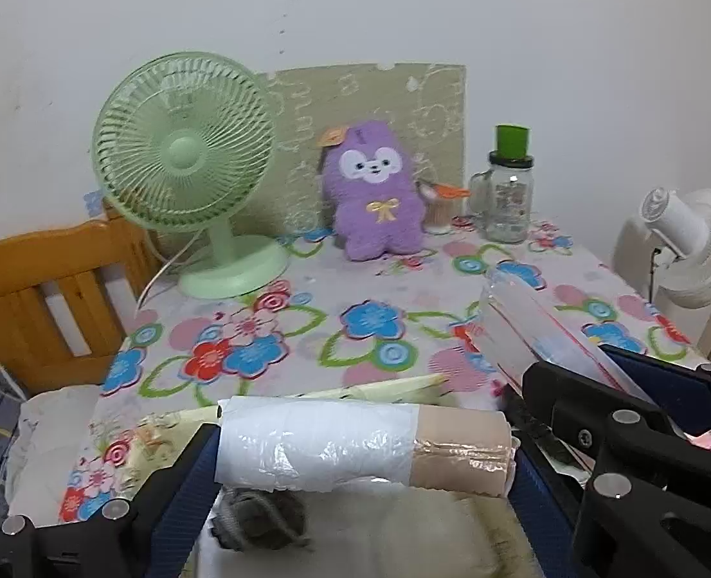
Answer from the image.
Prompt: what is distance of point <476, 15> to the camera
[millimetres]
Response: Point <476, 15> sits about 537 mm away.

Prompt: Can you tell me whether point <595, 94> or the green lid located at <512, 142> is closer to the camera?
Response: Pretty sure it's the green lid located at <512, 142>.

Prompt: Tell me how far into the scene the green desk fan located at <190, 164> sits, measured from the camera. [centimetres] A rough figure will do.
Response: About 38 cm.

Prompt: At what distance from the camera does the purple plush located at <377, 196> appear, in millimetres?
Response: Roughly 556 mm.

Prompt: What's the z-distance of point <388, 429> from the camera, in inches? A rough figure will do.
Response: Point <388, 429> sits about 4 in away.

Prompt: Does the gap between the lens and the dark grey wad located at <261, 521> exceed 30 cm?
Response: no

